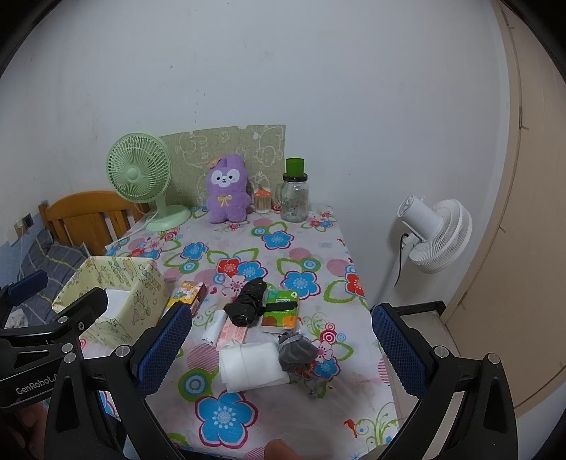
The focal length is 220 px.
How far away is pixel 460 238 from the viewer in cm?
51.6

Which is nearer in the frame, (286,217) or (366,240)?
(286,217)

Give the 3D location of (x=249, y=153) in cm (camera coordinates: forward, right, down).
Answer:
(70.0, -11.0, -30.6)

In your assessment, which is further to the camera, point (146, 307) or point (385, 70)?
point (385, 70)

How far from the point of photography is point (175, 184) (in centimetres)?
75.4

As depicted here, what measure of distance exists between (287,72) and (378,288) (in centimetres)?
104.0

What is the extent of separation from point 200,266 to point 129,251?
0.903ft

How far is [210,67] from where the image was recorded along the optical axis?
1.717 ft

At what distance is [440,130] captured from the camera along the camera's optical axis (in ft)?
1.987

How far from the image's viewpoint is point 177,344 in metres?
0.089

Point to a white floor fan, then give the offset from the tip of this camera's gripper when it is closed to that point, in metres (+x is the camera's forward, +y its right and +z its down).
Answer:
[435,237], offset (0.483, 0.528, -0.053)

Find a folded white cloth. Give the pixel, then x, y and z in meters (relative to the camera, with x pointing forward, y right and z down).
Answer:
(251,364), at (0.269, -0.041, 0.171)

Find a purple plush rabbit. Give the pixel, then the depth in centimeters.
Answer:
(226, 191), 64.6 centimeters

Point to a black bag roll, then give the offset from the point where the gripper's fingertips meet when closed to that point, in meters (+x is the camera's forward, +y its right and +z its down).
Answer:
[248,303], offset (0.219, -0.056, 0.063)

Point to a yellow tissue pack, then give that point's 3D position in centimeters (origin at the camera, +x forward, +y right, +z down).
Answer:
(188, 292), at (39.1, -18.2, 9.7)

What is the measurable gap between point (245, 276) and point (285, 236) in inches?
7.39

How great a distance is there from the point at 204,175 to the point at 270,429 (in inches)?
30.38

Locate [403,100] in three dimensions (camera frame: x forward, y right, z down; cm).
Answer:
(56.6, 43.5, -50.8)

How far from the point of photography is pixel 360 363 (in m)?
0.287

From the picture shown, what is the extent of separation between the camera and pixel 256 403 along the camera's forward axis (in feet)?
0.786

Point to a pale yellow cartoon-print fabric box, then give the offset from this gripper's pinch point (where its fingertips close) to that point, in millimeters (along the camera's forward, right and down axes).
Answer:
[142, 283], offset (181, -236, 33)

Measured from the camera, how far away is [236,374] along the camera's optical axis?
25.6 cm

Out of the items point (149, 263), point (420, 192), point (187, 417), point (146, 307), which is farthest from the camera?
point (420, 192)
